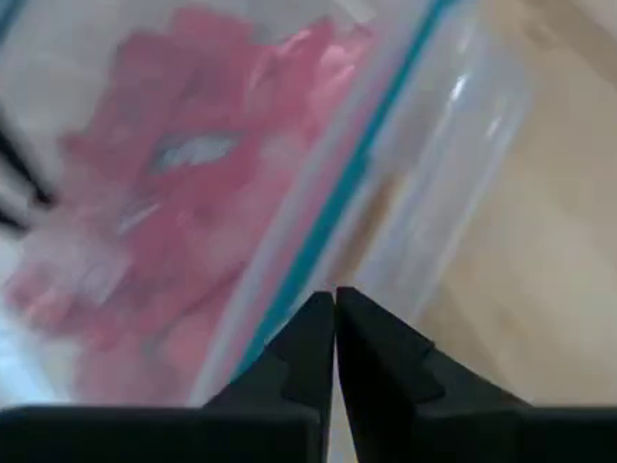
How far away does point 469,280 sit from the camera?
0.545ft

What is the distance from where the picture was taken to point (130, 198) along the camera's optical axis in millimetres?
212

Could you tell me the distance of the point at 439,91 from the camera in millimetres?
187

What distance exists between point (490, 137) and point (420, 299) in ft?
0.222

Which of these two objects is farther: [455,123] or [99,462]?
[455,123]

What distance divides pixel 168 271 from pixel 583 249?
0.163m

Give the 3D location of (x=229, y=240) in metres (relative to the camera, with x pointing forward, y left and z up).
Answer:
(0.199, 0.035, -0.004)

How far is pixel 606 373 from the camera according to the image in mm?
146

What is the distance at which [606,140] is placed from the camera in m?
0.163

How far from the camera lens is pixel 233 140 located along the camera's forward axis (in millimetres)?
208

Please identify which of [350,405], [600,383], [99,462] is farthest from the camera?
[600,383]

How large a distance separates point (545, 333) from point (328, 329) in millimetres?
108

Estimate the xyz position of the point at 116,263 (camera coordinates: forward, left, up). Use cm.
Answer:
(20.8, 8.8, -1.5)

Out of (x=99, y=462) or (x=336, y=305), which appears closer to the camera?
(x=99, y=462)

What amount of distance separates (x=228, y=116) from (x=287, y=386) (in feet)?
0.562

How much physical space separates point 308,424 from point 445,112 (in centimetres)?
17.2

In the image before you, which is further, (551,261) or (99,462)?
(551,261)

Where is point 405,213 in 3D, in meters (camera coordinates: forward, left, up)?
(0.180, -0.038, 0.007)

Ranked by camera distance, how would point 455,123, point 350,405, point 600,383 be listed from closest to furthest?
point 350,405 < point 600,383 < point 455,123

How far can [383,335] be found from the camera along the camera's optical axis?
7.7 centimetres

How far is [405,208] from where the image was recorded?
18.0 centimetres

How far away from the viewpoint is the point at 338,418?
0.552 ft

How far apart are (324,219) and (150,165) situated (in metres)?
0.087
